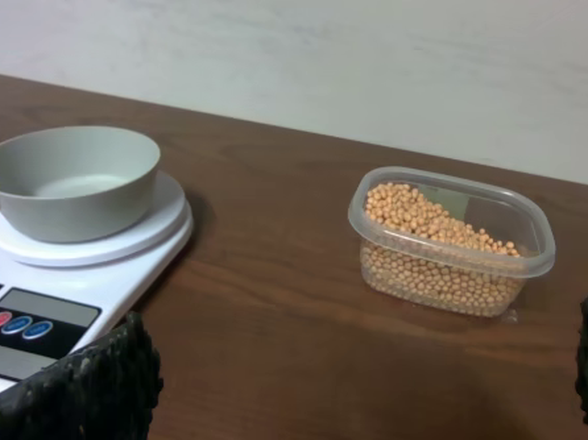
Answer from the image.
The bowl @ (65, 177) lies to the gripper's left.
Moving straight along its axis, the tool tip reaches the level of the scale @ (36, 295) after 15.6 centimeters.
The bowl @ (65, 177) is at a depth of 36.1 centimeters.
